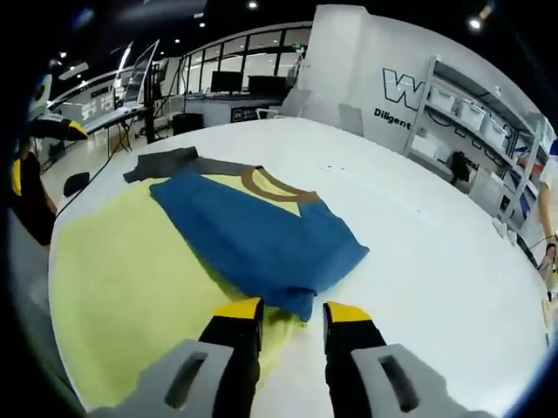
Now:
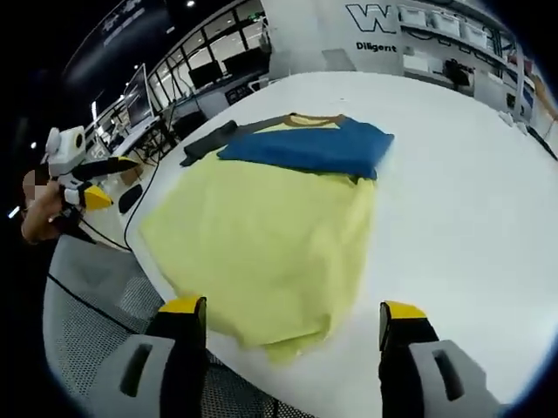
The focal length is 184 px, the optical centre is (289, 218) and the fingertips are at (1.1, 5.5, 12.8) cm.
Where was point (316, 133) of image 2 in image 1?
[264, 212]
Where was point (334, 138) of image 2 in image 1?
[282, 230]
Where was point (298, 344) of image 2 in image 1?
out of view
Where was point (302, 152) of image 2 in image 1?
[228, 237]
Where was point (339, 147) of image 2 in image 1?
[280, 250]
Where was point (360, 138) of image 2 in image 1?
[318, 242]
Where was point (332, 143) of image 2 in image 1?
[274, 239]
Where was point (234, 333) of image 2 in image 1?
out of view
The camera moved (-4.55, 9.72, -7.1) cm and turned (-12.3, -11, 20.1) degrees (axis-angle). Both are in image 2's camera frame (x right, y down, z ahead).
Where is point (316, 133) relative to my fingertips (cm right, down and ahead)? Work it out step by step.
Match in image 1: (264, 212)
Lens distortion: too large to triangulate
Depth by eye ≈ 29.8 cm
Right of the camera ≈ 4.9 cm
Down from the camera ≈ -15.0 cm
Offset = (right, down, depth) - fingertips = (4.9, -15.0, 29.8) - (1.1, 5.5, 12.8) = (3.8, -20.5, 17.0) cm
Would the fingertips close on that exact spot? no
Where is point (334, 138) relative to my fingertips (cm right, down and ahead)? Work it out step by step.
Match in image 1: (282, 230)
Lens distortion: too large to triangulate
Depth by eye ≈ 27.6 cm
Right of the camera ≈ 7.4 cm
Down from the camera ≈ -13.1 cm
Offset = (right, down, depth) - fingertips = (7.4, -13.1, 27.6) - (1.1, 5.5, 12.8) = (6.3, -18.6, 14.8) cm
Would the fingertips close on that exact spot? no
